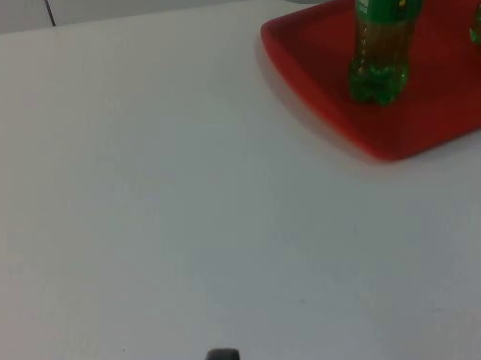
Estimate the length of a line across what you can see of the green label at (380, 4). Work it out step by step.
True size ≈ 5.7 cm
Endpoints: (357, 4), (421, 4)
Size in the image = 421 - 357 = 64 px
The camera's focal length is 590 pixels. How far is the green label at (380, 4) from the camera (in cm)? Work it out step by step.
Distance = focal length · true size / size in the image = 590 · 5.7 / 64 = 52.5 cm
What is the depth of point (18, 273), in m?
0.490
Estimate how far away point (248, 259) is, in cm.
49.3
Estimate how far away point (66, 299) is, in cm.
47.3
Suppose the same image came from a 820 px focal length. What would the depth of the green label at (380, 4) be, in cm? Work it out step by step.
Distance = focal length · true size / size in the image = 820 · 5.7 / 64 = 73.0 cm
